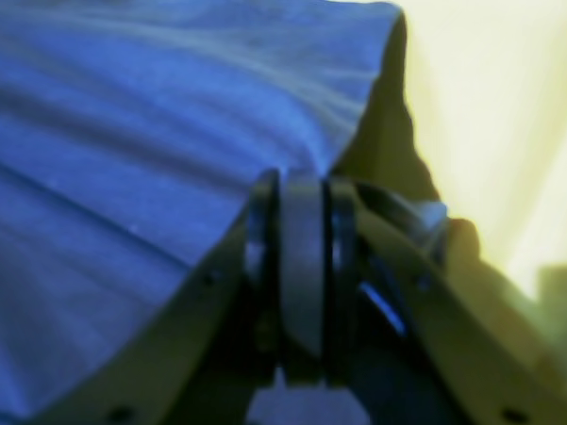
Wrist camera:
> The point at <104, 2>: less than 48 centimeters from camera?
yes
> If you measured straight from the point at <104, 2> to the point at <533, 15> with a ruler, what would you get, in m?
roughly 0.156 meters
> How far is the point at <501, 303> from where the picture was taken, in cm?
roughly 17.1 centimeters
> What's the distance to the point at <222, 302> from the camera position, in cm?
roughly 8.0 centimeters
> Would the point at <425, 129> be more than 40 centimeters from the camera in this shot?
no
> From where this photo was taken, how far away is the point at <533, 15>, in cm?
roughly 17.2 centimeters
